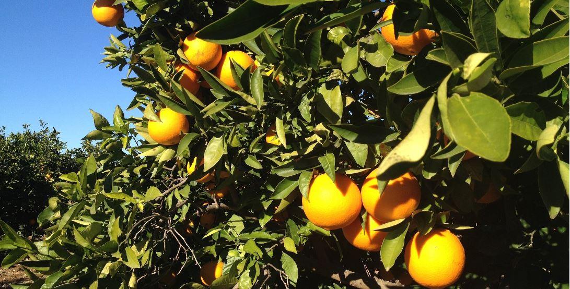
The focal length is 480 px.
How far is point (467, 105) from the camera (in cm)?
33.7
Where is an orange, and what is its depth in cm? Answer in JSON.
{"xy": [332, 201], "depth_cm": 61.6}
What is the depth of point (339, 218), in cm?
62.8
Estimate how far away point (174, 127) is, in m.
0.769
